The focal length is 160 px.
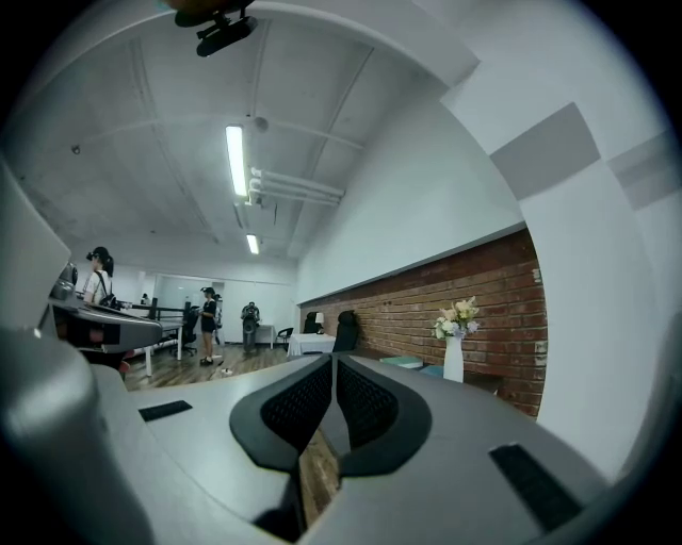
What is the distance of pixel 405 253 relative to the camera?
1.045 m

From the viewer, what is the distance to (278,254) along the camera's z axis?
17.510ft

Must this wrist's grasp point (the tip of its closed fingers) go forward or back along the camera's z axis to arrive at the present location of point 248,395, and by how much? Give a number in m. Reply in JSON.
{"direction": "back", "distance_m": 0.049}

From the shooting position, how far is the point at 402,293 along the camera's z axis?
1.228 m

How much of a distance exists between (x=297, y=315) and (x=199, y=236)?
4315 mm

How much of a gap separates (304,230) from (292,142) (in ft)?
7.048

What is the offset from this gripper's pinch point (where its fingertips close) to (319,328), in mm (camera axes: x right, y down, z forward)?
(-348, 878, 2660)

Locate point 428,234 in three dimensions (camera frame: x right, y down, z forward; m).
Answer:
(0.534, -0.246, 0.872)

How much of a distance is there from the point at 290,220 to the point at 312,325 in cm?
232.4

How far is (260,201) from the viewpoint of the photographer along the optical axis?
229.2 centimetres

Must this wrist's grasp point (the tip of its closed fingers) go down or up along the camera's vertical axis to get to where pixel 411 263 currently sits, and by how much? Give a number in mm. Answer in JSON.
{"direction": "up", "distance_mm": 134}

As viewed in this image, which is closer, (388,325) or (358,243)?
(388,325)

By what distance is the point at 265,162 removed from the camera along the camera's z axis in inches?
78.90

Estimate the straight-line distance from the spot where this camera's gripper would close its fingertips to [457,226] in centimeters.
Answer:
90.8

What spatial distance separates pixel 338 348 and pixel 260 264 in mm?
4372

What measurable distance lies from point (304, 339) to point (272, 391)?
2.309 meters

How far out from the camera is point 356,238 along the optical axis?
5.629 ft

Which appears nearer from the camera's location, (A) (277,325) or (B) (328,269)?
(B) (328,269)

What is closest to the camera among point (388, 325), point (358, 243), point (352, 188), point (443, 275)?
point (443, 275)

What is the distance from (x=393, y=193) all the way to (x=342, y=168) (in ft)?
4.272

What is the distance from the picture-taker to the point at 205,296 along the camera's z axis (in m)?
2.609

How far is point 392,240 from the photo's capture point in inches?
46.15

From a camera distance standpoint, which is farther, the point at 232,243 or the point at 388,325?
the point at 232,243

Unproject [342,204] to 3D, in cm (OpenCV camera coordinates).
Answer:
(4.8, -100.4, 215.9)

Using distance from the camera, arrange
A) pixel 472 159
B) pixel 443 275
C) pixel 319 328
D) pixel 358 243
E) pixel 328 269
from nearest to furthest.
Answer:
1. pixel 472 159
2. pixel 443 275
3. pixel 358 243
4. pixel 328 269
5. pixel 319 328

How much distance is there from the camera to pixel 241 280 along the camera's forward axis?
472.5 centimetres

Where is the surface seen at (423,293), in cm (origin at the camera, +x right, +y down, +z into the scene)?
(58.2, 11.9, 103.4)
